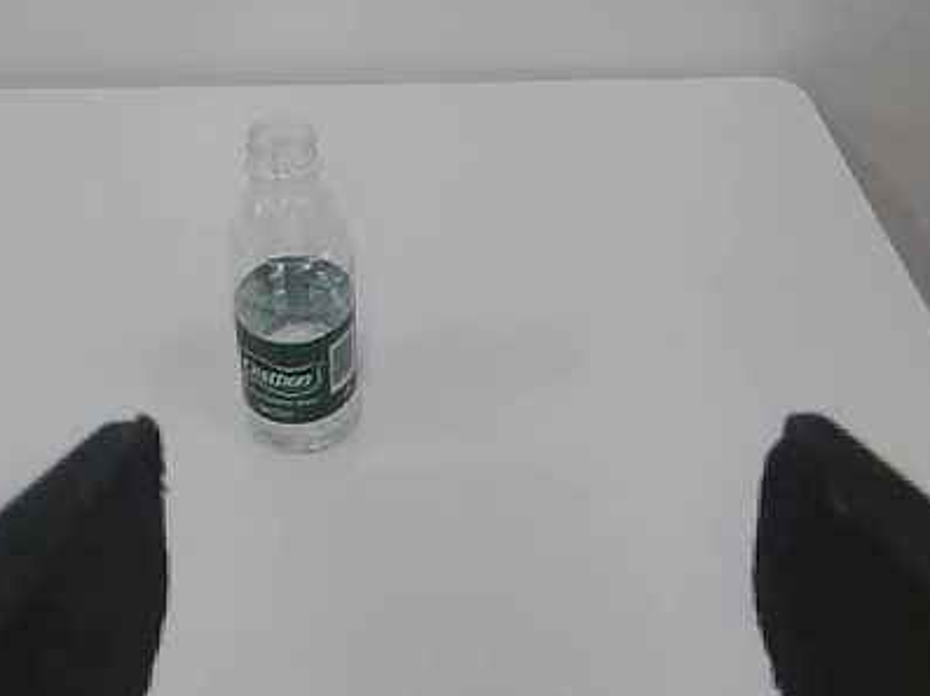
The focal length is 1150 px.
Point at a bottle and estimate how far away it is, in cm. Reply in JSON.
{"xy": [296, 254], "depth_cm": 49.9}
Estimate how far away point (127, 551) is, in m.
0.11
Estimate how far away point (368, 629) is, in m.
0.47
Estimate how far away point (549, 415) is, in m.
0.57
